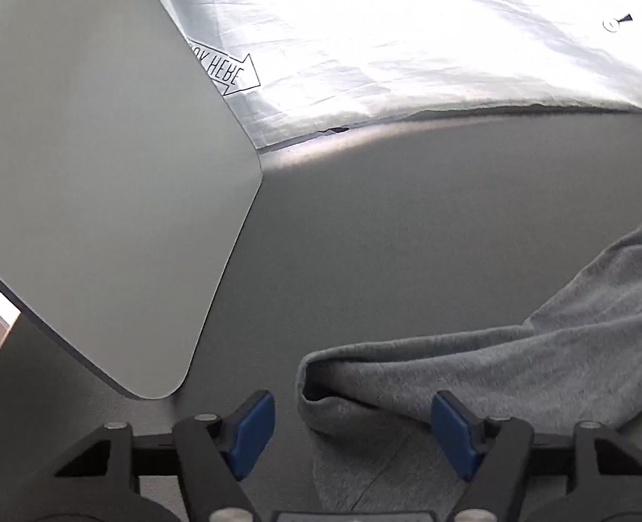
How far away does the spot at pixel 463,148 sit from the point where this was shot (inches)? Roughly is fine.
19 inches
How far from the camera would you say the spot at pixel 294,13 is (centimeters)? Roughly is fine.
48 centimeters
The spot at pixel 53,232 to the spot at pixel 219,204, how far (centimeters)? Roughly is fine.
22 centimeters
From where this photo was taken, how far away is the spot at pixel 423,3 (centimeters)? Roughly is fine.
46 centimeters
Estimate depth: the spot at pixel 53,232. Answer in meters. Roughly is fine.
0.26 meters
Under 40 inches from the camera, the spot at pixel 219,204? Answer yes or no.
yes
